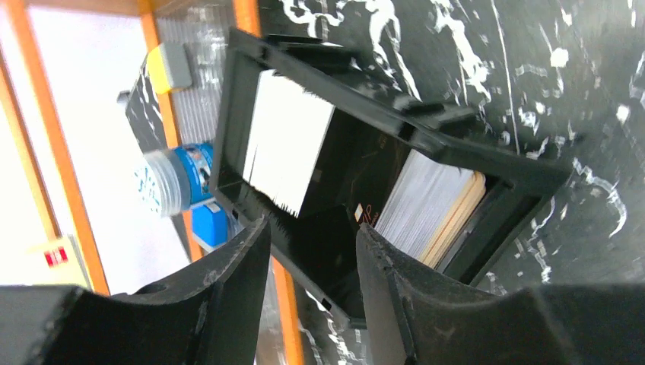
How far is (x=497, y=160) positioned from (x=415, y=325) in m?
0.09

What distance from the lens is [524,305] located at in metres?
0.04

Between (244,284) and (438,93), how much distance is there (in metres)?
0.16

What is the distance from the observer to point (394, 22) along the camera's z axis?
200mm

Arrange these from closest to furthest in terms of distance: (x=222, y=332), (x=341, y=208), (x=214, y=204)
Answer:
1. (x=222, y=332)
2. (x=341, y=208)
3. (x=214, y=204)

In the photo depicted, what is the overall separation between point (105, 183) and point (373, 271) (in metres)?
0.49

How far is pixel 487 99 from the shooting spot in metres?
0.18

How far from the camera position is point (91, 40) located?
14.64 inches

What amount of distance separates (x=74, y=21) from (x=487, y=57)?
0.41m

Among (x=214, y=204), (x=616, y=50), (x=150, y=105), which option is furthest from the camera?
(x=150, y=105)

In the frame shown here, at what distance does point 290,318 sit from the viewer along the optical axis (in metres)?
0.32

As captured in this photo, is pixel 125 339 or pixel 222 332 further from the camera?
pixel 222 332

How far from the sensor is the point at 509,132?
17.4cm

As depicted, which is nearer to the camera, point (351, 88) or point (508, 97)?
point (351, 88)

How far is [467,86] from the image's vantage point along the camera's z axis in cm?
18.2

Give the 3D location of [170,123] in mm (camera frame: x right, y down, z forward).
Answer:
(-170, -72, 381)

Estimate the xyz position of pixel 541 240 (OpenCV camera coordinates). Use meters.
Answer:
(0.123, 0.030, 0.178)

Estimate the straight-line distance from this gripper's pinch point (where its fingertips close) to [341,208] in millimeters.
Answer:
103

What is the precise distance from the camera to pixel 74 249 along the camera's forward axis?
26.9 centimetres

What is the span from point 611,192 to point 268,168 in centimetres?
18.7

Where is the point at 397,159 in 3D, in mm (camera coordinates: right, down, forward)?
(52, -17, 210)

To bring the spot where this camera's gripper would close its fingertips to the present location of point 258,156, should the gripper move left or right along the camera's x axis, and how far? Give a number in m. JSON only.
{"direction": "left", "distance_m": 0.038}

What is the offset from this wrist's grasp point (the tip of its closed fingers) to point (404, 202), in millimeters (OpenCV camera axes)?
(51, -8, 34)

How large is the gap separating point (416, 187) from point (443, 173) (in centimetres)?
1.6

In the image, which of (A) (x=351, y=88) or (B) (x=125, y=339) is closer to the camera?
(B) (x=125, y=339)

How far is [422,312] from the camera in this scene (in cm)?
5.7

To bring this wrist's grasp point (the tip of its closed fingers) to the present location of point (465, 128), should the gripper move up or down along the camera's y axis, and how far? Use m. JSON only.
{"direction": "up", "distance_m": 0.046}
